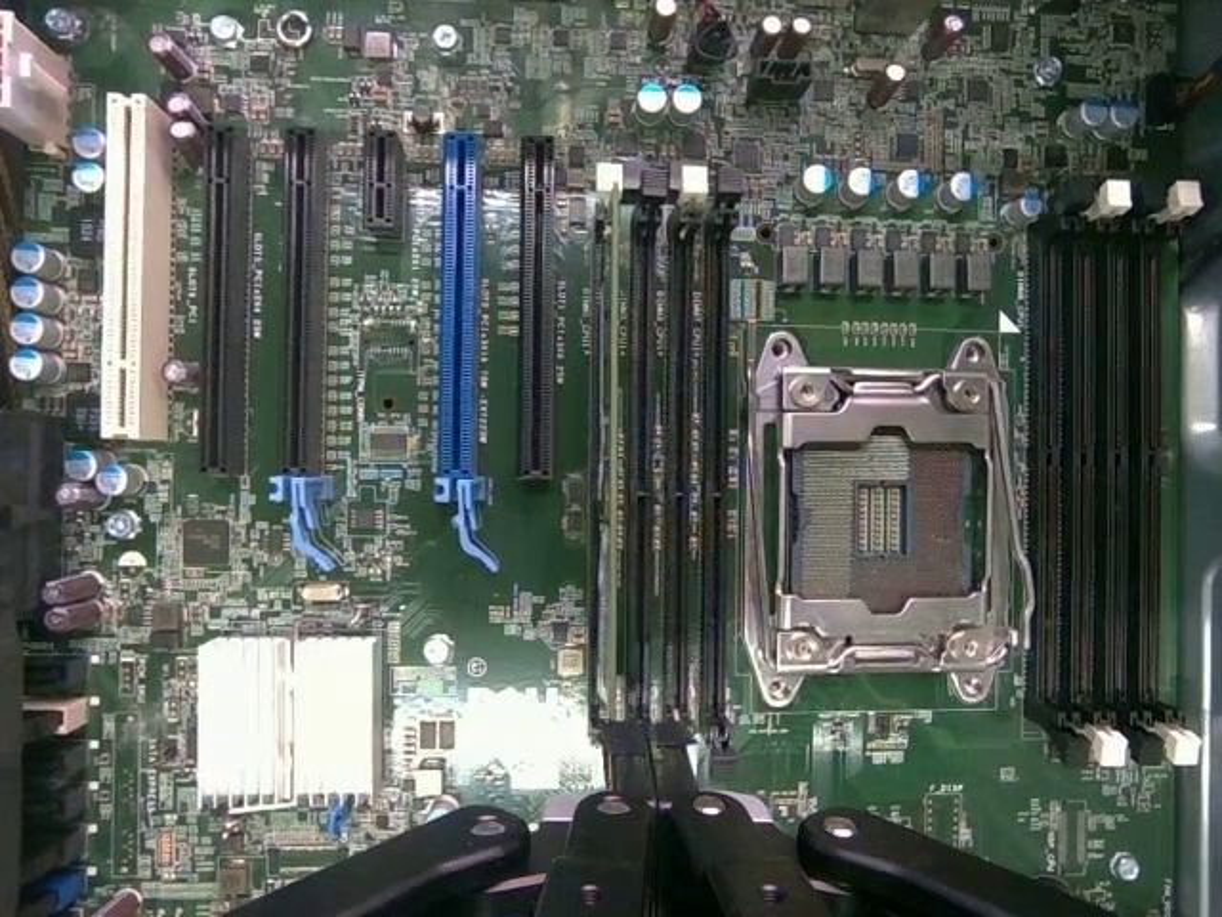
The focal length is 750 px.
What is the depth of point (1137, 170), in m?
0.219
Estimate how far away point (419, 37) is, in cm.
20.5
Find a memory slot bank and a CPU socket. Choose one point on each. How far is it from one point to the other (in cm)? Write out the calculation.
Memory slot bank: pixel (686, 461), depth ≈ 20.7 cm
CPU socket: pixel (883, 511), depth ≈ 21.0 cm
Gap across the image ≈ 5.7 cm
Depth gap = 21.0 − 20.7 = 0.3 cm
Straight-line distance = √(gap across the image² + depth gap²) = √(5.7² + 0.3²) = 5.7 cm
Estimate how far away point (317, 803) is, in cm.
20.0
